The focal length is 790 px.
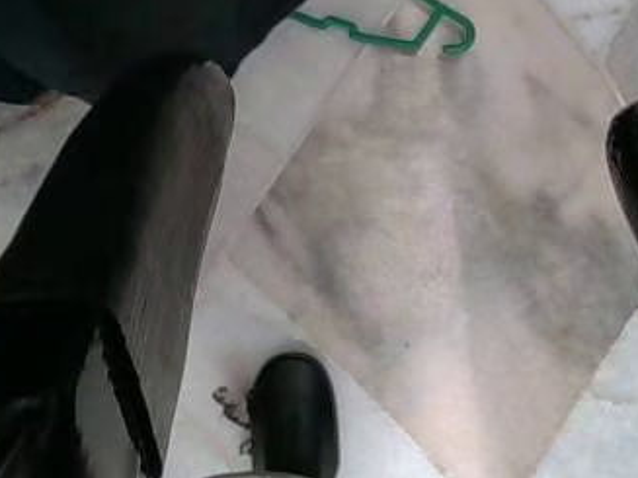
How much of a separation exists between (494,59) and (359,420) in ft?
1.057

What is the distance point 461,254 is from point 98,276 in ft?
2.027

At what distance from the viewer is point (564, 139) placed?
2.181 feet

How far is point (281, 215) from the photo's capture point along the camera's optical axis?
0.667 m

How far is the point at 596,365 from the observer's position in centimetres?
66.3

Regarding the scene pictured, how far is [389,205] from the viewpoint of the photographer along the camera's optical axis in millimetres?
665

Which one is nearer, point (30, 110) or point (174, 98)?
point (174, 98)

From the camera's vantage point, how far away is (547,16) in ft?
2.184

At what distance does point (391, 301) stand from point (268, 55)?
0.761 feet

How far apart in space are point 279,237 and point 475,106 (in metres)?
0.199

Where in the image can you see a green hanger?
(432,24)

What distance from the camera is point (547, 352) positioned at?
664 millimetres

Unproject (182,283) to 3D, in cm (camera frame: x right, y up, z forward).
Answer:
(-1.3, -0.4, 7.8)

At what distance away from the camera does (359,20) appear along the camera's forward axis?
26.19 inches

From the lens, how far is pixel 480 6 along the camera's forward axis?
0.666m

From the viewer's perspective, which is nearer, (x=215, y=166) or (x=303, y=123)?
(x=215, y=166)

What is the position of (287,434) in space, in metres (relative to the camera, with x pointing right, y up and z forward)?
(-0.024, -0.148, 0.628)
